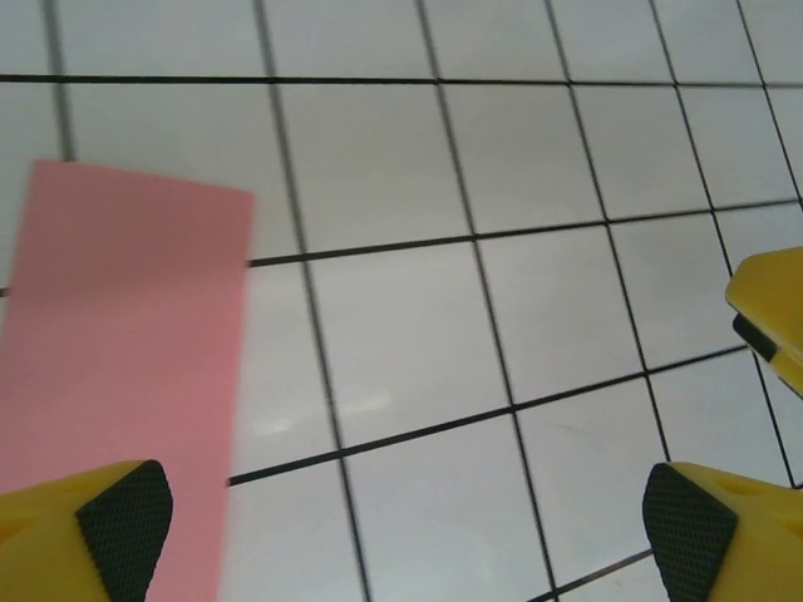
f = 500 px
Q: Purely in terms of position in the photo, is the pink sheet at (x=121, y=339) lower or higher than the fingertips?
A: In the photo, the pink sheet at (x=121, y=339) appears higher than the fingertips.
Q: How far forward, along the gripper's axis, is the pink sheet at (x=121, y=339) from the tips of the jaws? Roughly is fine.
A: Around 12 centimetres forward.
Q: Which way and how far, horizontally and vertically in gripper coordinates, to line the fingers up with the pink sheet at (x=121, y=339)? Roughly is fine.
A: Move 13 centimetres left and 4 centimetres down.
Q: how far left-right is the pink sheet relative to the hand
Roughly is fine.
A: It's 13 centimetres left.
